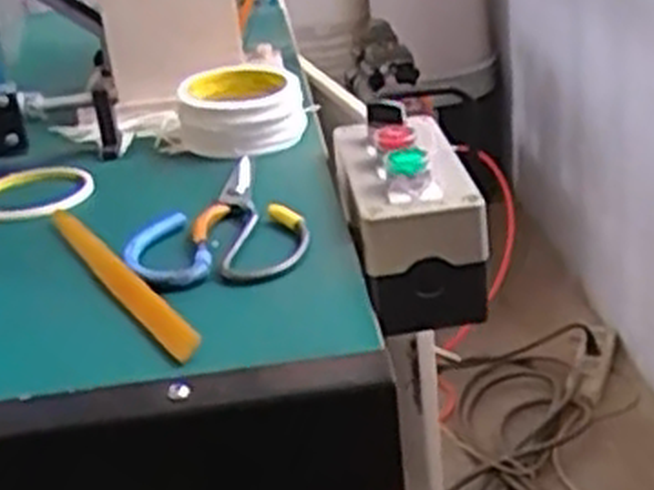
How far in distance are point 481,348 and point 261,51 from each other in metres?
1.208

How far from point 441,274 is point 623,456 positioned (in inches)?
45.71

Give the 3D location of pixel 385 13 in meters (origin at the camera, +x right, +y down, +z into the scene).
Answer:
(0.145, -0.574, 2.542)

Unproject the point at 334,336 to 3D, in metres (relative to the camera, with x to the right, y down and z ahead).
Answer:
(0.004, 0.045, 0.508)

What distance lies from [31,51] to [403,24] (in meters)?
1.543

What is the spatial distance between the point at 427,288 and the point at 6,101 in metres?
0.360

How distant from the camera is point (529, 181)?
2307mm

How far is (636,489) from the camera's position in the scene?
61.95 inches

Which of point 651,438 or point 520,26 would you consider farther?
point 520,26

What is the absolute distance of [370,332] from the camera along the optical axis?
0.509m

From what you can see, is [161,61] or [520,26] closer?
[161,61]

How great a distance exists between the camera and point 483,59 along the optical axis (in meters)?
2.359

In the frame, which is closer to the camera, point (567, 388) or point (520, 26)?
point (567, 388)

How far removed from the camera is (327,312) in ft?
1.739

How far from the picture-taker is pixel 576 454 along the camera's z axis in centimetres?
169.1

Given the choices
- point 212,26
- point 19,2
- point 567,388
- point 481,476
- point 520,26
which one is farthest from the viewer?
point 520,26

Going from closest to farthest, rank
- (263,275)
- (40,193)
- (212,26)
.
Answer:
(263,275)
(40,193)
(212,26)

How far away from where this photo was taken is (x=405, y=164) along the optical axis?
0.638 meters

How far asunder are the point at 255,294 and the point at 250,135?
22.9 centimetres

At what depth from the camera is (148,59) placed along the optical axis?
88.1 cm

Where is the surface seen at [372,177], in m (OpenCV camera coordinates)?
(0.031, -0.045, 0.691)

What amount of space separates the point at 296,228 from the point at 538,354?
1.360m

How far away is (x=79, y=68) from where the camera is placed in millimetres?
1061
